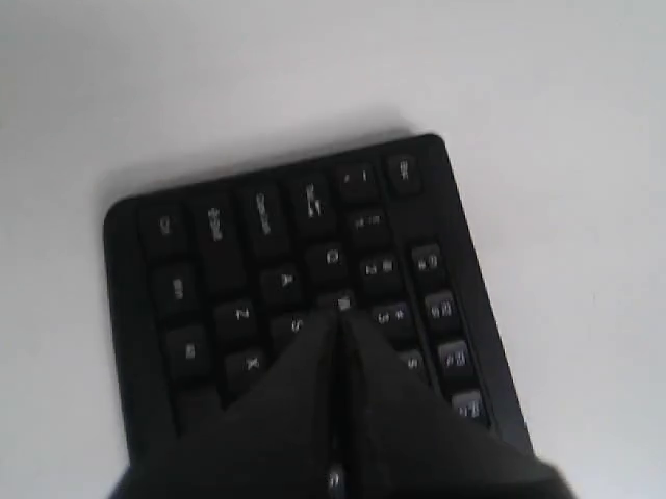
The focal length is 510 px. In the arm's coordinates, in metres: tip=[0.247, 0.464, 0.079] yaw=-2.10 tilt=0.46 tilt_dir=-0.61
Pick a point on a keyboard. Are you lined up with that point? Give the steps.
Keyboard: at (221, 264)
Where the gripper would land: (323, 333)
Gap right in the picture ≈ -0.040 m
Gap up in the picture ≈ 0.027 m
Picture right, in the arm's axes = (cos(yaw), sin(yaw)) = (cos(-2.10), sin(-2.10)) = (-0.505, -0.863)
Picture up, in the arm's axes = (-sin(yaw), cos(yaw)) = (0.863, -0.505)
Move = gap right · picture right + gap up · picture up = -0.040 · (-0.505, -0.863) + 0.027 · (0.863, -0.505) = (0.044, 0.021) m
New position = tip + move = (0.247, 0.464) + (0.044, 0.021) = (0.291, 0.485) m
Distance to move = √(0.044² + 0.021²) = 0.049 m
Lined up (within 0.02 m)? 0.049 ≥ 0.02, so no
